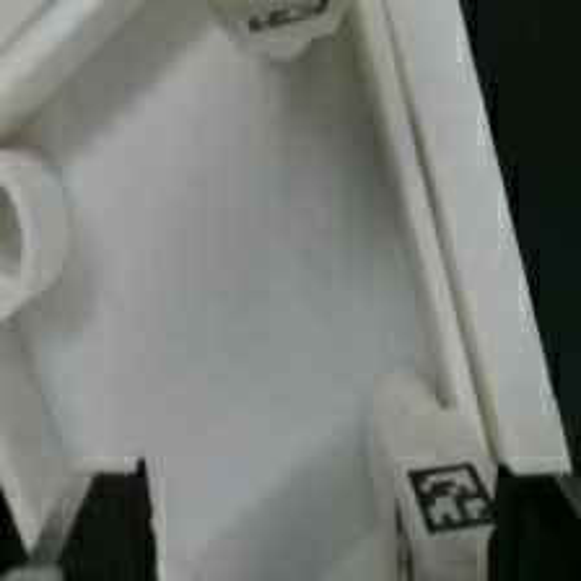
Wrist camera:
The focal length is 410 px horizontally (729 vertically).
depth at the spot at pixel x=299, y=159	16.2 cm
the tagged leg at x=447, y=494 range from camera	11.8 cm
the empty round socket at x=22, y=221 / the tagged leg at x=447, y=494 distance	14.6 cm
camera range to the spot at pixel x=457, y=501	11.5 cm
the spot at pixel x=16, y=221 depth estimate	16.3 cm
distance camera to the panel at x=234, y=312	17.0 cm
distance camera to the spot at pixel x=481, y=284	14.2 cm
